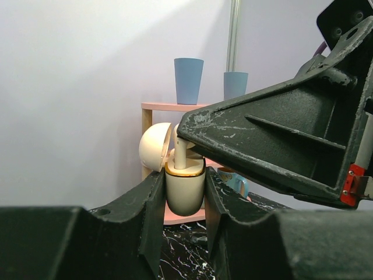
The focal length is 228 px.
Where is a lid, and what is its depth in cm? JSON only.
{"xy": [154, 146], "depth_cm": 12.2}
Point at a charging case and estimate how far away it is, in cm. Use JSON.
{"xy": [185, 192], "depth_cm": 11.6}
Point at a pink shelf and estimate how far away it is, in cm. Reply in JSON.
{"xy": [169, 107], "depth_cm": 61.0}
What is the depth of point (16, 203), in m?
0.62
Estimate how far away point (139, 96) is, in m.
0.80
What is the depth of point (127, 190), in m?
0.84
